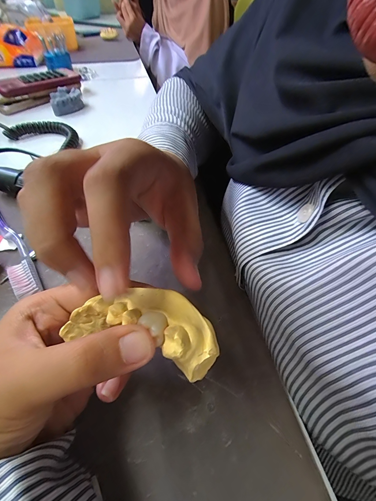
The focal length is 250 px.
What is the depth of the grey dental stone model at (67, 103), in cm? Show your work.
Opposite edges: (50, 102), (83, 102)
Actual span ≈ 6.0 cm
Span in the image = 83 - 50 = 33 px
Depth = focal length * actual span / span in the image = 250 * 6.0 / 33 = 45.5 cm
